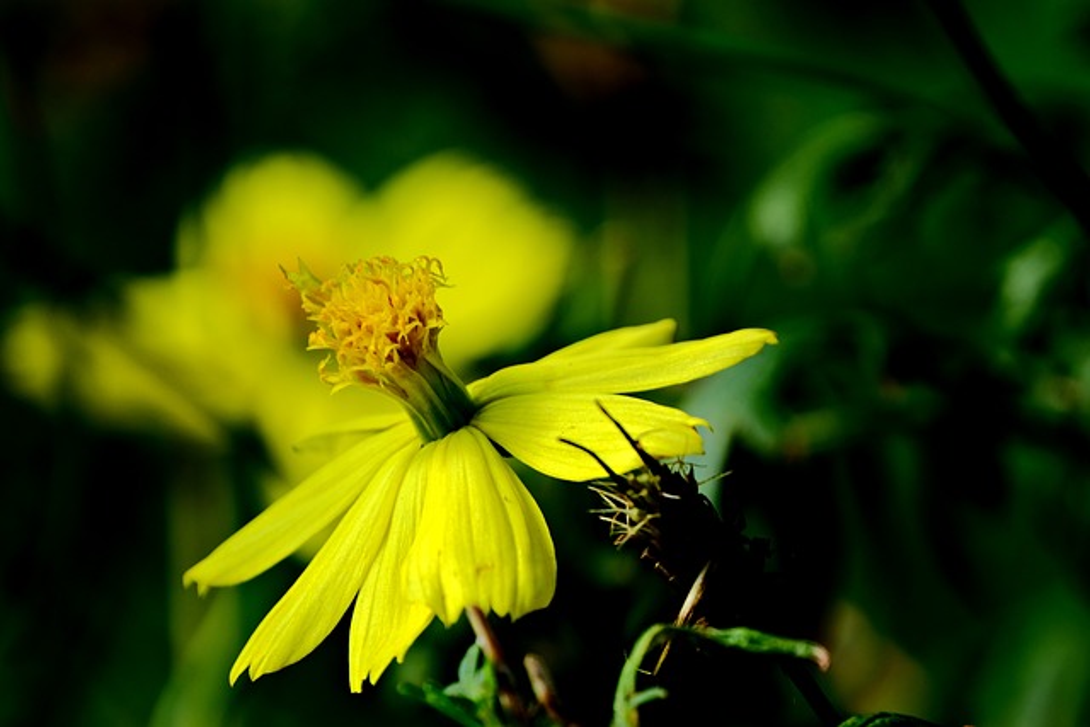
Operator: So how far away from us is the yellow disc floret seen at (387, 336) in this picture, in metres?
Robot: 0.168
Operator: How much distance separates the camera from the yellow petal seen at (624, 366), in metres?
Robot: 0.155
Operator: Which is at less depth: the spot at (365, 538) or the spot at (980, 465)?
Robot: spot at (365, 538)
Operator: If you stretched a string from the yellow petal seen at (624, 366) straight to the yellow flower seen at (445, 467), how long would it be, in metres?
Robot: 0.015
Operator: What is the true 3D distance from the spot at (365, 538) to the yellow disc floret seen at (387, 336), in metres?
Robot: 0.025
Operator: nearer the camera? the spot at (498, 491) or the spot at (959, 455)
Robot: spot at (498, 491)
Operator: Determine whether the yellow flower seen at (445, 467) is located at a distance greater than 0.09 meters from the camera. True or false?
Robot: true
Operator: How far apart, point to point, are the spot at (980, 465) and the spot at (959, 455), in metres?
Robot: 0.002
